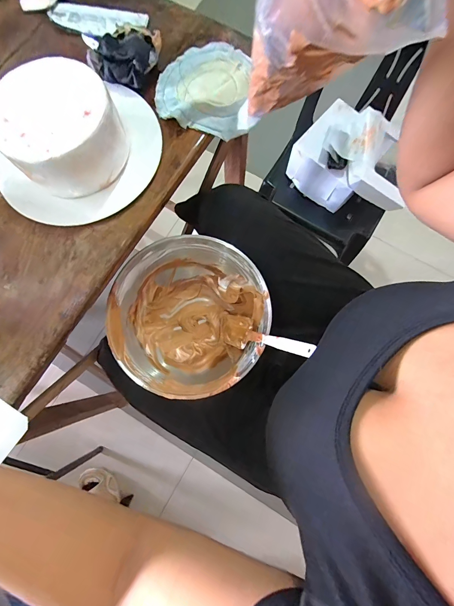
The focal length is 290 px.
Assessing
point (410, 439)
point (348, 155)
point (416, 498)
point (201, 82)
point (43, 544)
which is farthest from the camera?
point (348, 155)

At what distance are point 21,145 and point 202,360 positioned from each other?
0.376 m

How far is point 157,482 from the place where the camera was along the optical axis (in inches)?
43.43

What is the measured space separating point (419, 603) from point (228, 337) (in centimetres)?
36.8

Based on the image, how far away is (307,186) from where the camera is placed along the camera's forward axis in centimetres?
87.3

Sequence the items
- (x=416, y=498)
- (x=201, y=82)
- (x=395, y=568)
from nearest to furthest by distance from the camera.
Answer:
1. (x=395, y=568)
2. (x=416, y=498)
3. (x=201, y=82)

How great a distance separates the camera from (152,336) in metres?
0.492

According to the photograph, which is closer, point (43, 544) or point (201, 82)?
point (43, 544)

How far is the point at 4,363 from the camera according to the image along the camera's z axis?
36.3cm

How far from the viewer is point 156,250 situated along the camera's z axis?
1.487 ft

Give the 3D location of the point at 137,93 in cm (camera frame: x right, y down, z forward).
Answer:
(-13.5, -31.6, 44.0)

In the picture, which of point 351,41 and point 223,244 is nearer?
point 351,41

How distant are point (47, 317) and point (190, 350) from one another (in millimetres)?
217

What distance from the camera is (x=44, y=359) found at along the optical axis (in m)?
0.369

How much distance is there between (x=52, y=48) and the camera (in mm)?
463

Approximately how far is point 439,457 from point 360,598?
0.295 ft

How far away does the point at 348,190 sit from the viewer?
0.789 m

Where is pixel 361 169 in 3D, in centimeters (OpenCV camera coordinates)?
(34.3, -34.0, 74.3)

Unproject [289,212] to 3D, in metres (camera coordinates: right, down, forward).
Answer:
(0.190, -0.276, 0.883)

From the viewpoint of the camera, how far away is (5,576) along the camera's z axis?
0.706 ft

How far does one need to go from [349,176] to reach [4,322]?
2.646ft

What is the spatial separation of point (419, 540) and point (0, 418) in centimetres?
42.8

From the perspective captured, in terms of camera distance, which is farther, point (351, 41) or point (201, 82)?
point (201, 82)
